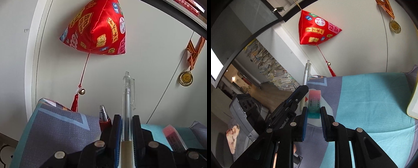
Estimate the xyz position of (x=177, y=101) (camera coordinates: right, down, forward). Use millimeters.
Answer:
(342, 84, 530)

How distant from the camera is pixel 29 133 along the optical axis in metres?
0.180

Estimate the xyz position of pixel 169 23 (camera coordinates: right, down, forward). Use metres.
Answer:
(0.223, -0.217, 0.378)

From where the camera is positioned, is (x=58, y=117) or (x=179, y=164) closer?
(x=179, y=164)

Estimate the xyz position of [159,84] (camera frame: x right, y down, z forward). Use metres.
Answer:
(0.224, 0.002, 0.486)

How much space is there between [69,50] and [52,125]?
27.8cm

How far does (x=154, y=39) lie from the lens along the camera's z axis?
1.332 feet

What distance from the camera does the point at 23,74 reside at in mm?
385

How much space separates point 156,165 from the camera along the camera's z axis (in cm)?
5.8

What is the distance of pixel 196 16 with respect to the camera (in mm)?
375

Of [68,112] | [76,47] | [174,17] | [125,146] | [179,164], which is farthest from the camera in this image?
[174,17]

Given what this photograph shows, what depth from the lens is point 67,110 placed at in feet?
0.898

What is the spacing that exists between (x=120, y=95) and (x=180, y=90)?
274mm

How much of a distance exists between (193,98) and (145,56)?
1.148 feet

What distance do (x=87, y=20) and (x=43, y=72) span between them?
0.293m

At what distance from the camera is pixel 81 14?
28.0 centimetres

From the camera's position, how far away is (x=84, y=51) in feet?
1.151

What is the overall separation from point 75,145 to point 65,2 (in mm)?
397

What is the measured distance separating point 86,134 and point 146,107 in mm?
378

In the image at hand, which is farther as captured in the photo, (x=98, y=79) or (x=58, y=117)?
(x=98, y=79)

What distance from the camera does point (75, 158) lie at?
0.071m

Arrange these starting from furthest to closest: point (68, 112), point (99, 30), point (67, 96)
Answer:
1. point (67, 96)
2. point (68, 112)
3. point (99, 30)

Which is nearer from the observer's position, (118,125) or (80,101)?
(118,125)
